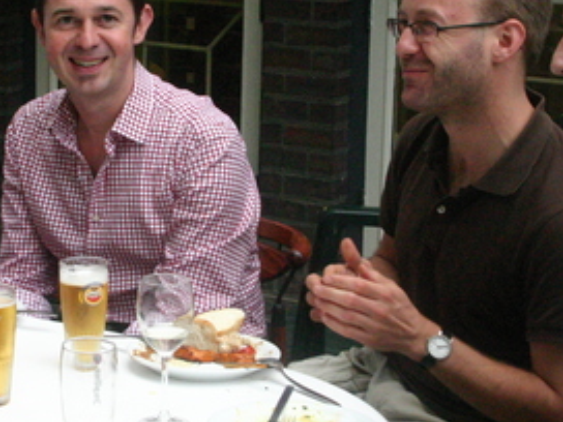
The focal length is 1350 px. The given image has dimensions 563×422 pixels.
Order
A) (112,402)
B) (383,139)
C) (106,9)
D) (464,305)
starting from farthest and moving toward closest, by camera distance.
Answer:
(383,139)
(106,9)
(464,305)
(112,402)

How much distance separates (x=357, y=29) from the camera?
4.45 meters

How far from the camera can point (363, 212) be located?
3150 millimetres

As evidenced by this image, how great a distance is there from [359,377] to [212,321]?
686 mm

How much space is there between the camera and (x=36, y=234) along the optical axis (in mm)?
3050

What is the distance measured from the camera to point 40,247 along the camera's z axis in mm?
3052

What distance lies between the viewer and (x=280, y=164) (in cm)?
455

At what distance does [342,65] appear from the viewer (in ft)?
14.4

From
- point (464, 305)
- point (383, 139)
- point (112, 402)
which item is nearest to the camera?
point (112, 402)

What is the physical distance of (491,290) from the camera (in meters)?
2.41

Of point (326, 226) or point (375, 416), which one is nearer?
point (375, 416)

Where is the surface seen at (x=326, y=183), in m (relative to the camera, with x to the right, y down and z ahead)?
(0.14, -0.09, 4.47)

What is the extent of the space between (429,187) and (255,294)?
0.59 m

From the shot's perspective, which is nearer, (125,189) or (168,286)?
(168,286)

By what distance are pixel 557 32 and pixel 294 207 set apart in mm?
1015

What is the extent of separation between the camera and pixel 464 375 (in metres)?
2.32

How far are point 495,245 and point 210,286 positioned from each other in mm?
705

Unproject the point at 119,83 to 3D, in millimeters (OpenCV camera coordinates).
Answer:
(-353, -277, 2918)

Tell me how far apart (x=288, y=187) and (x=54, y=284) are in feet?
5.19

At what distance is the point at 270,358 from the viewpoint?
7.37ft

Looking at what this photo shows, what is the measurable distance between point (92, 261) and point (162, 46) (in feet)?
9.28

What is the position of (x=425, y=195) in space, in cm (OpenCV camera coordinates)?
(27, -3, 263)
